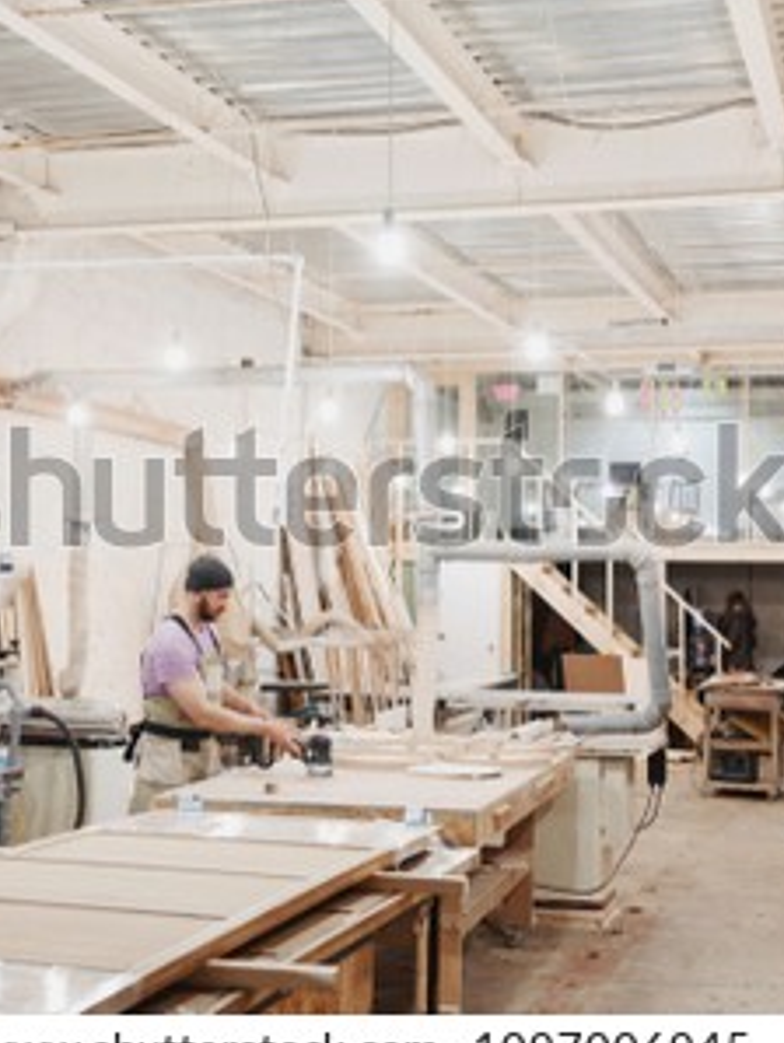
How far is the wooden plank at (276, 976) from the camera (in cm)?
223.0
